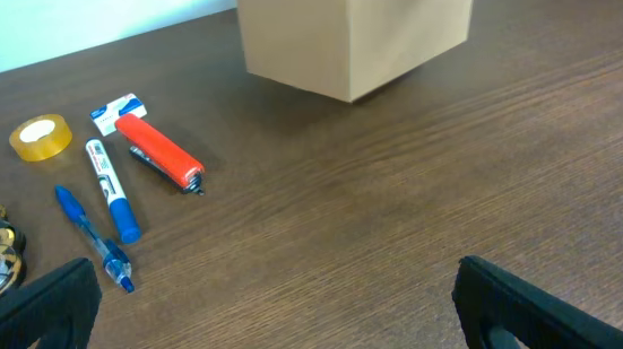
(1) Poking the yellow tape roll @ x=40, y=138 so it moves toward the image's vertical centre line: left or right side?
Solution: left
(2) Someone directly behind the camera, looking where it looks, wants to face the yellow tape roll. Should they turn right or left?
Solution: left
